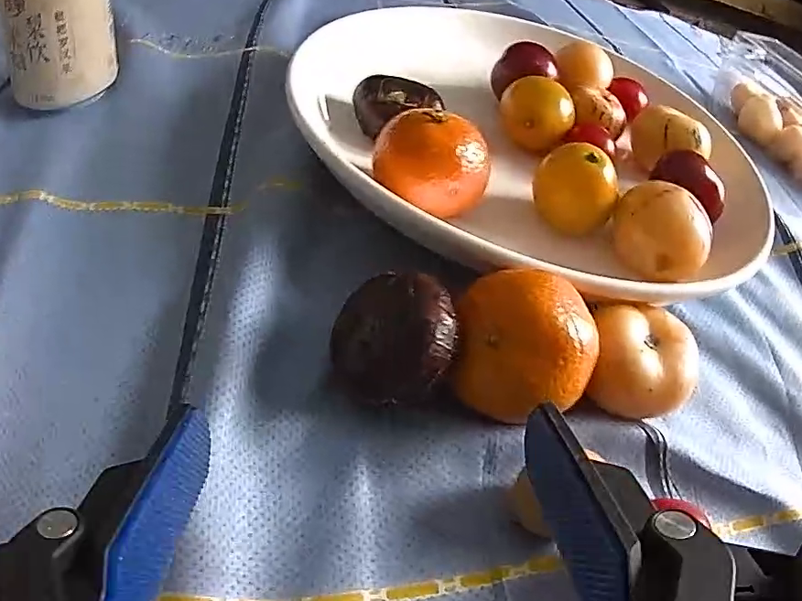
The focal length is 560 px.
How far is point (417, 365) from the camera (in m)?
0.147
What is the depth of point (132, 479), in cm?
8.7
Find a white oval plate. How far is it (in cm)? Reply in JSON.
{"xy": [459, 38], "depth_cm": 34.0}
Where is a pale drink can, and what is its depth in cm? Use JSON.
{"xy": [58, 22], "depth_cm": 23.3}
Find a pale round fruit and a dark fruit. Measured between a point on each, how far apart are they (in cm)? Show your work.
Pale round fruit: pixel (642, 360), depth ≈ 16.1 cm
Dark fruit: pixel (392, 338), depth ≈ 15.0 cm
Gap in the image plane ≈ 8.1 cm
Depth gap = 16.1 - 15.0 = 1.1 cm
Straight-line distance = sqrt(gap in the image plane^2 + depth gap^2) = sqrt(8.1^2 + 1.1^2) = 8.2 cm
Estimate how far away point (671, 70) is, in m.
0.459
